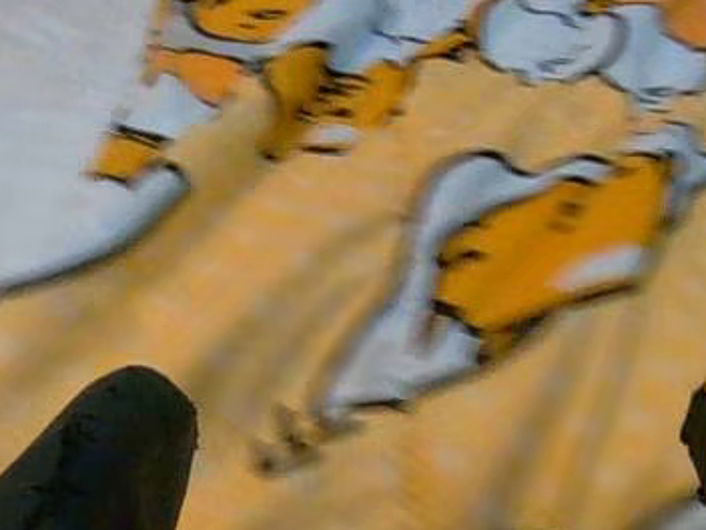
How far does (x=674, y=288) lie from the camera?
1.031 ft

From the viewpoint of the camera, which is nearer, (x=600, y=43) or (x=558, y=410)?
(x=558, y=410)

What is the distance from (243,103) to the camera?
1.583 ft

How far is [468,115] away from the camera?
0.455 meters

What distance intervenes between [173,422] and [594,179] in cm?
31.8

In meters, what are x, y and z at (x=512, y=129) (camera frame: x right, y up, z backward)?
(0.084, 0.071, -0.434)

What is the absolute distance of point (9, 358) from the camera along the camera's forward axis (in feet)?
1.083

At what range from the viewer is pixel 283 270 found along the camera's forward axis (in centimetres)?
35.3

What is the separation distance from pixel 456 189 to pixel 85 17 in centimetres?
37.6

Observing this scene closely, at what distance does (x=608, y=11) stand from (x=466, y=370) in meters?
0.354

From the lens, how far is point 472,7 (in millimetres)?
567

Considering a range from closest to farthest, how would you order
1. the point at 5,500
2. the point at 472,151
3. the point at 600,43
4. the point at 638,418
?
the point at 5,500 < the point at 638,418 < the point at 472,151 < the point at 600,43

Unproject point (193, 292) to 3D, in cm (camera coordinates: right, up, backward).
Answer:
(-6.8, -1.2, -35.0)

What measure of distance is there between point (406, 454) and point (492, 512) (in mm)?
36

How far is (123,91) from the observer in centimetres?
52.3

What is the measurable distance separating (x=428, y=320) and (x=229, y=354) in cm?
7.9

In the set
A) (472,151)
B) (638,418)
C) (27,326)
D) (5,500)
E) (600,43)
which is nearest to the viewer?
(5,500)

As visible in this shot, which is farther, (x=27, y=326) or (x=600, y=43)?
(x=600, y=43)

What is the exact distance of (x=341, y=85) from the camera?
0.506 metres

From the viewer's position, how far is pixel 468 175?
40.3cm

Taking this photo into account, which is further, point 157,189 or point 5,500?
point 157,189

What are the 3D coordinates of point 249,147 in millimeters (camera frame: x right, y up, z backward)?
(-55, 62, -443)

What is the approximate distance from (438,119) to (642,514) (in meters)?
0.262
